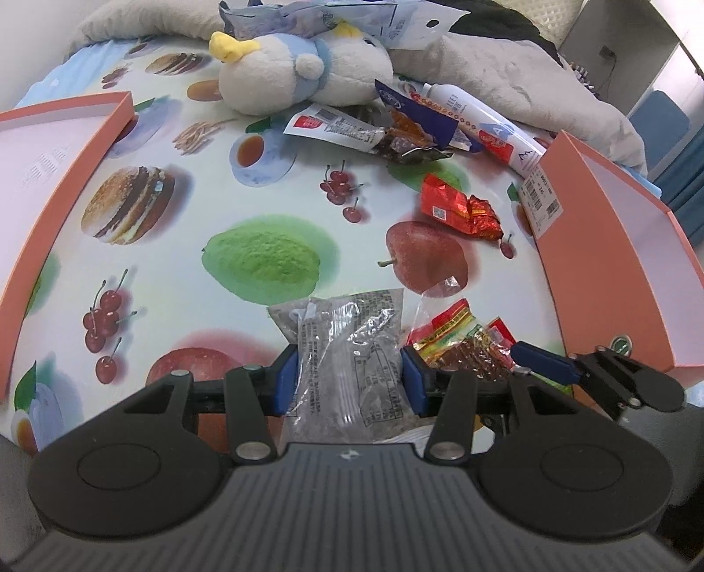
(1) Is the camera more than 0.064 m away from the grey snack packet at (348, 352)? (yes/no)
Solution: yes
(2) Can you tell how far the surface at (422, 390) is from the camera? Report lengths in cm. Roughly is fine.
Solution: 10
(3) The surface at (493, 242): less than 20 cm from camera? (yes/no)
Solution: no
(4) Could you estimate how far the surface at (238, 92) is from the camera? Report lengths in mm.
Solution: 296
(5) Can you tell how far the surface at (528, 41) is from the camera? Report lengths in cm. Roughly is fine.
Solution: 64
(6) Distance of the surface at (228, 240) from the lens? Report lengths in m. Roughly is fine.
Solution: 0.25
